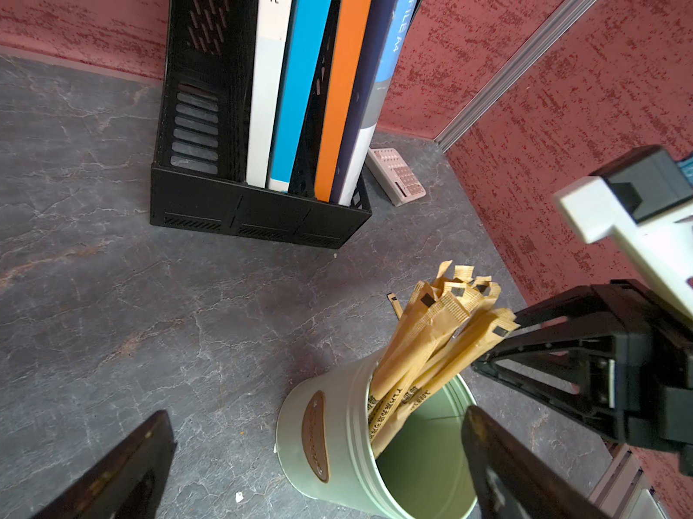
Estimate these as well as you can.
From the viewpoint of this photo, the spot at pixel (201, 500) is 23.4 cm away.
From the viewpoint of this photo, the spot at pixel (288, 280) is 37.4 cm away.
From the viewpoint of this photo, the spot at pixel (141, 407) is 23.7 cm away.
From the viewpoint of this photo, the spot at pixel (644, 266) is 17.4 cm away.
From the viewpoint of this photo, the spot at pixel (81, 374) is 22.4 cm away.
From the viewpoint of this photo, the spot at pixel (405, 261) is 52.0 cm away.
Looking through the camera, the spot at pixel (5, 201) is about 24.2 cm away.
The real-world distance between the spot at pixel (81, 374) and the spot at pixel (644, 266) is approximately 39.5 cm.
